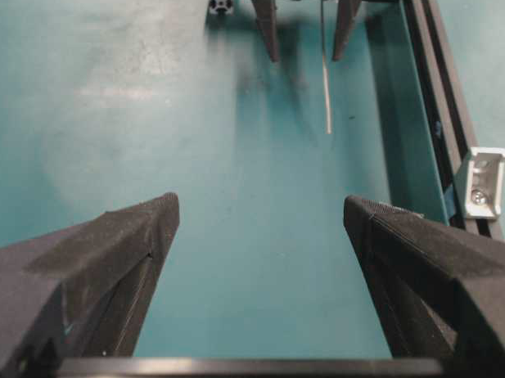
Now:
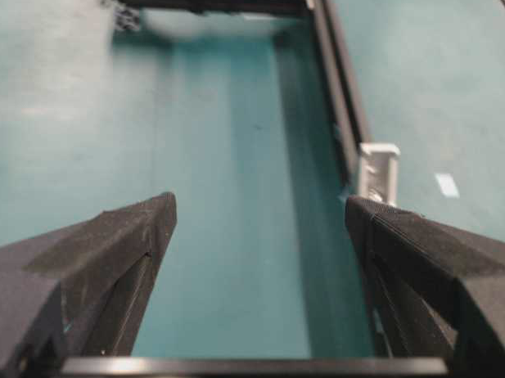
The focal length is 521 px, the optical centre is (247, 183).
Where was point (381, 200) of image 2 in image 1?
[484, 202]
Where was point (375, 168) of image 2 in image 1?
[480, 170]
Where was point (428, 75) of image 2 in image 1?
out of view
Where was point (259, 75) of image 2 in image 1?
[352, 62]
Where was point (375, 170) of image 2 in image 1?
[480, 171]
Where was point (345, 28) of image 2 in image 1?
[441, 12]
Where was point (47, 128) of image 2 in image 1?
[146, 113]
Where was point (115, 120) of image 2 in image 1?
[210, 107]
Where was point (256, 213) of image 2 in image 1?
hidden
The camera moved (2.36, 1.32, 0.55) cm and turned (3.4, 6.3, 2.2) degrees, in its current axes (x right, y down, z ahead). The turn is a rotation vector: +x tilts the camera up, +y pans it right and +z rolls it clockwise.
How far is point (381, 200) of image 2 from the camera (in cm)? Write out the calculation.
In image 1: (484, 202)
Lens distortion: small
Corrected for the turn = (484, 202) rotated by (-3.4, -6.3, -2.2) degrees = (420, 224)
Parallax in x = 420 − 381 = 39 px
Pixels from centre = 420 − 247 = 173 px
Depth = (focal length × move right − pixels from centre × move ahead) ÷ parallax = (521 × 2.36 − 173 × 0.55) ÷ 39 = (1229.56 − 95.15) ÷ 39 = 1134.41 ÷ 39 = 29.1 cm
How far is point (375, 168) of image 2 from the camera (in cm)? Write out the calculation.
In image 1: (480, 170)
Lens distortion: small
Corrected for the turn = (480, 170) rotated by (-3.4, -6.3, -2.2) degrees = (414, 193)
Parallax in x = 414 − 375 = 39 px
Pixels from centre = 414 − 247 = 167 px
Depth = (focal length × move right − pixels from centre × move ahead) ÷ parallax = (521 × 2.36 − 167 × 0.55) ÷ 39 = (1229.56 − 91.85) ÷ 39 = 1137.71 ÷ 39 = 29.2 cm
